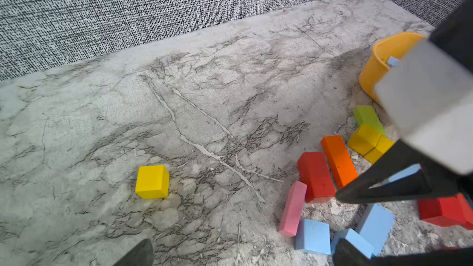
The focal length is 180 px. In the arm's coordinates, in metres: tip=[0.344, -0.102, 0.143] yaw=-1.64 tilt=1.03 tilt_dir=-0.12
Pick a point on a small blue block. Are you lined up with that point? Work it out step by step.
Small blue block: pixel (312, 238)
Going straight down, the gripper lands at: (229, 256)
Gap right in the image ~ 0.086 m
Gap up in the image ~ 0.015 m
Image right, in the arm's axes = (cos(yaw), sin(yaw)) = (cos(-1.64), sin(-1.64)) = (-0.069, -0.998)
Image up, in the arm's axes = (-sin(yaw), cos(yaw)) = (0.998, -0.069)
Move = gap right * image right + gap up * image up = 0.086 * (-0.069, -0.998) + 0.015 * (0.998, -0.069) = (0.009, -0.087) m
Goal = tip + move = (0.344, -0.102) + (0.009, -0.087) = (0.353, -0.189) m
Length of the move = sqrt(0.009**2 + (-0.087)**2) = 0.087 m
Lined up (within 0.02 m)? 0.087 >= 0.02, so no
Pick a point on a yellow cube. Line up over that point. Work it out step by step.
Yellow cube: pixel (153, 176)
Going straight down, the gripper lands at: (229, 256)
Gap right in the image ~ -0.093 m
Gap up in the image ~ 0.075 m
Image right, in the arm's axes = (cos(yaw), sin(yaw)) = (cos(-1.64), sin(-1.64)) = (-0.069, -0.998)
Image up, in the arm's axes = (-sin(yaw), cos(yaw)) = (0.998, -0.069)
Move = gap right * image right + gap up * image up = -0.093 * (-0.069, -0.998) + 0.075 * (0.998, -0.069) = (0.081, 0.088) m
Goal = tip + move = (0.344, -0.102) + (0.081, 0.088) = (0.425, -0.014) m
Length of the move = sqrt(0.081**2 + 0.088**2) = 0.120 m
Lined up to begin with (within 0.02 m)? 0.120 >= 0.02, so no
